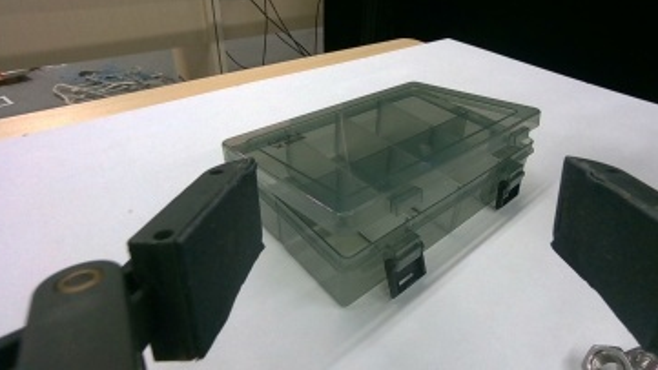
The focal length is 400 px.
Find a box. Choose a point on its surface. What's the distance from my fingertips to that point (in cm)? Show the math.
Where the fingertips would meet: pixel (413, 174), depth ≈ 11.2 cm
Box: pixel (370, 201), depth ≈ 20.0 cm
Forward = object depth − fingertip depth = 20.0 − 11.2 = 8.8 cm
Right of the fingertips ≈ -1.3 cm
Down from the fingertips ≈ 1.9 cm
Distance = √(forward² + right² + down²) = √(8.8² + (-1.3)² + 1.9²) = 9.1 cm
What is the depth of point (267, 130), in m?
0.29
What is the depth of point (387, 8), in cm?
137.3
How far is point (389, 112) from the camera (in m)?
0.35
